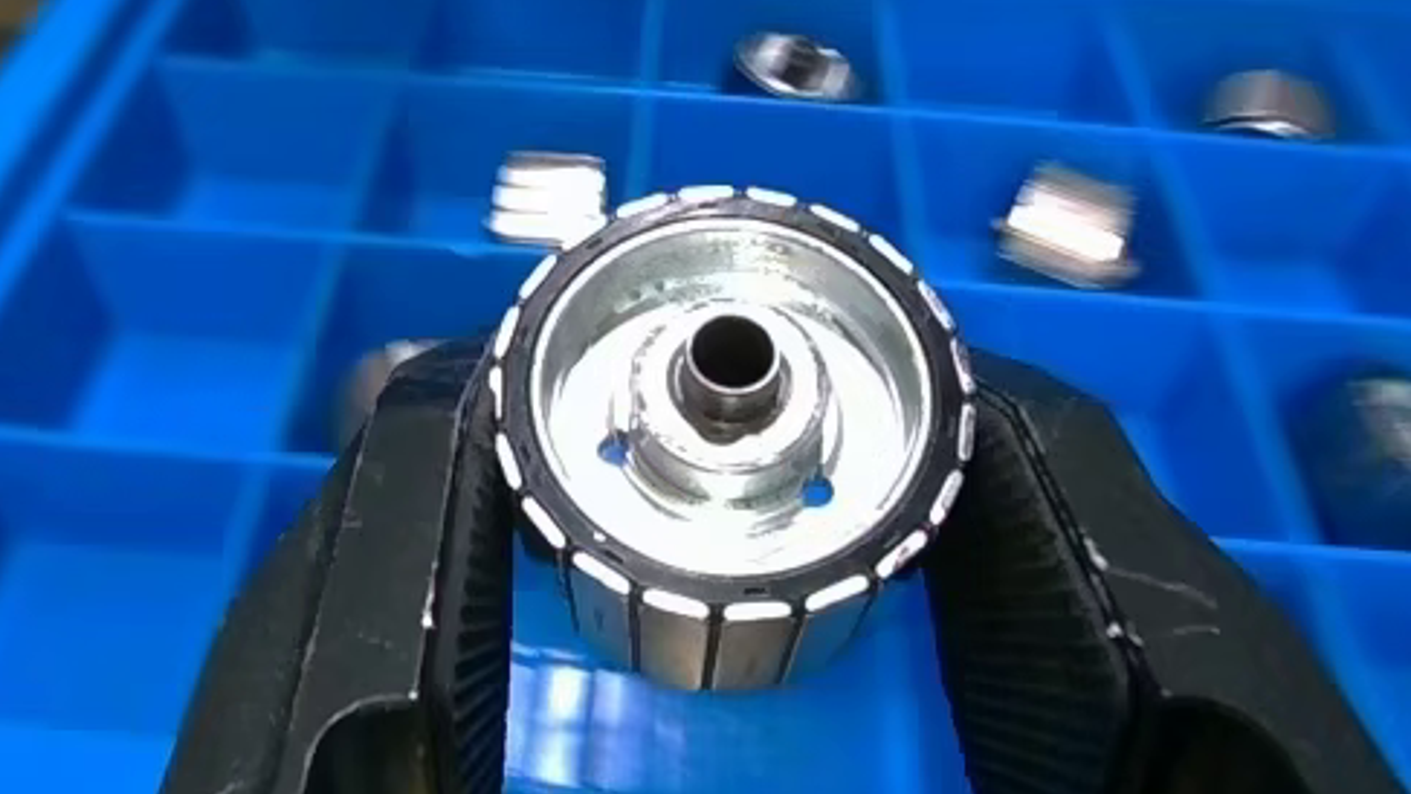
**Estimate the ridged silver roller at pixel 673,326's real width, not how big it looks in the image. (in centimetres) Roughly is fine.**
3 cm

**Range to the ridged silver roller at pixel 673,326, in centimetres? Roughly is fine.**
8 cm

